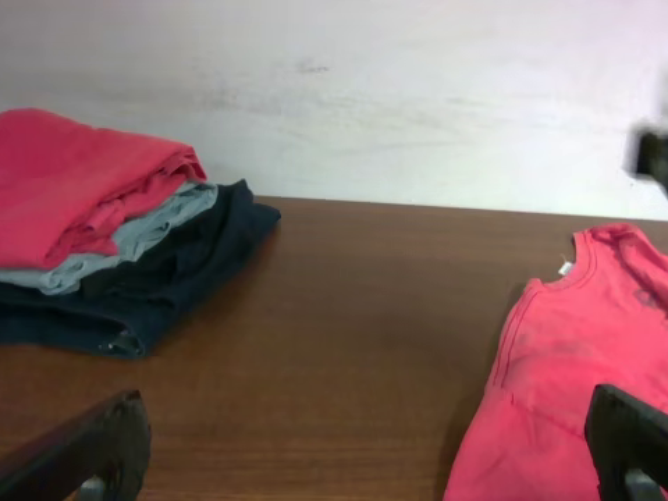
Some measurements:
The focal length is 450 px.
Input: Could you work out how far sideways the hand has to go to line up with the wrinkled cloth at pixel (41, 187)?
1) 264mm to the left
2) 264mm to the right
Output: 1
Input: Should you shift left or right to be lined up with the grey garment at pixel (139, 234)?
1) left
2) right
Output: 1
Input: After going 510mm forward, am I still short of the grey garment?
1) No
2) Yes
Output: 1
Input: Given the gripper's current pointing direction, how far ahead of the fingertips is the wrinkled cloth at pixel (41, 187)?
1) 272mm
2) 504mm
3) 146mm
4) 935mm
Output: 1
